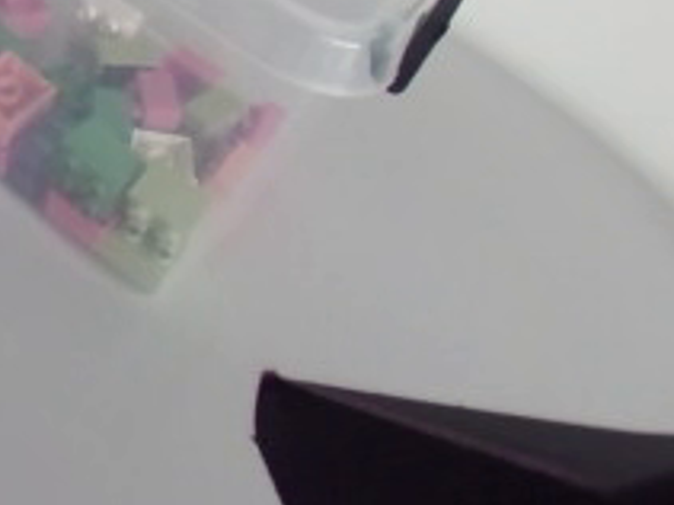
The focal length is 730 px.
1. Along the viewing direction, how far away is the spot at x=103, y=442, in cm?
The depth is 27.1cm.
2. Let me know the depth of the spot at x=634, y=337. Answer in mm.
Around 492mm.
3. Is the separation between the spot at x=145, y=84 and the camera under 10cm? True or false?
False
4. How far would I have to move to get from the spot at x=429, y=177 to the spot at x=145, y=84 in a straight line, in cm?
~27.8cm
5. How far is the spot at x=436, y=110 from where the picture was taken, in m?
Estimated at 0.529m.
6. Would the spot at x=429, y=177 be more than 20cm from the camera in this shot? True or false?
True
